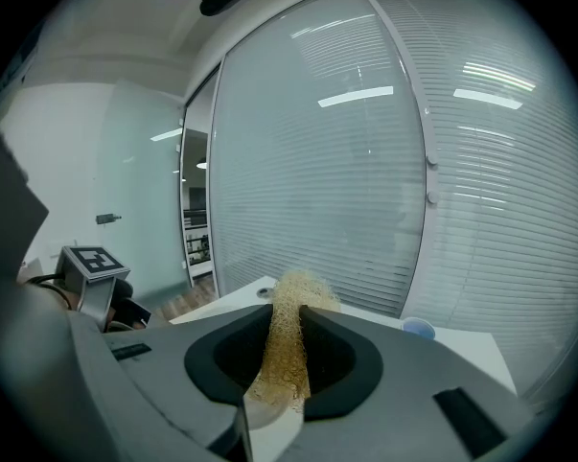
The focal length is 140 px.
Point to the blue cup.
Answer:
(419, 326)

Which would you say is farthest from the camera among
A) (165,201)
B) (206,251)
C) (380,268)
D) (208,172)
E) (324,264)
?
(206,251)

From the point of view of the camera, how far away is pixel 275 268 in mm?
602

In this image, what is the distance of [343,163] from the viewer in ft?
1.28

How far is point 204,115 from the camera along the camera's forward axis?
56.58 inches

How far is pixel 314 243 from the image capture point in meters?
0.48

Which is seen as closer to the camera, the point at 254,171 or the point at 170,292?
the point at 254,171

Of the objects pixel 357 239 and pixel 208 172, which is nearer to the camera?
pixel 357 239

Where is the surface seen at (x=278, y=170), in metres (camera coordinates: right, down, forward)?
(-0.040, -0.232, 0.526)

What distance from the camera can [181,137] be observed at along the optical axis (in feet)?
4.15

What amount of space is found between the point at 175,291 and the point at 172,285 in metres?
0.11

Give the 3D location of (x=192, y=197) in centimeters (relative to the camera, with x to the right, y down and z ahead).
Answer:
(-164.5, -56.4, 216.1)

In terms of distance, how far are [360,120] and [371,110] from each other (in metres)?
0.04

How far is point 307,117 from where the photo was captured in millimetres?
425

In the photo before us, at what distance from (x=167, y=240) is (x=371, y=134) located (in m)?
1.91

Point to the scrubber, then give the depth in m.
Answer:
(289, 334), 0.095 m

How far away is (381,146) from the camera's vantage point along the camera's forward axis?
320 millimetres

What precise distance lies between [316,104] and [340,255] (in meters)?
0.51

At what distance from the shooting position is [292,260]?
0.54 m
